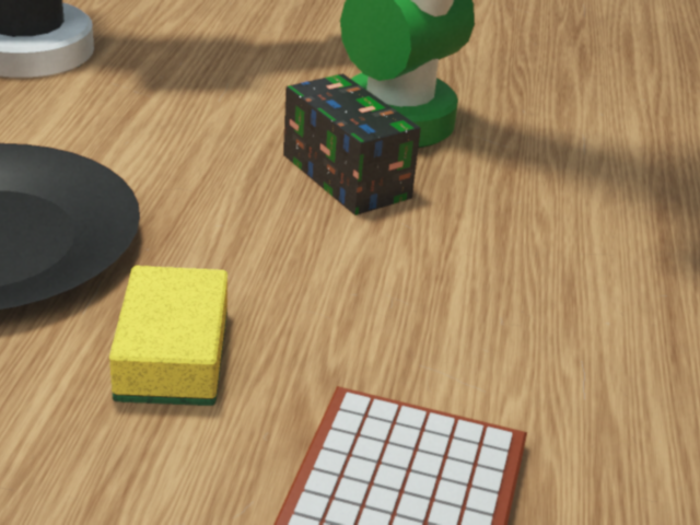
Question: Estimate the distance from the camera to the sponge at (x=170, y=337). Roughly is fine.
Answer: 73 centimeters

Question: Does the point at (x=617, y=500) lie beyond 45 centimeters of the camera? (yes/no)
Answer: yes

Question: Estimate depth: the box at (x=350, y=142). Roughly is fine.
Answer: 92 centimeters

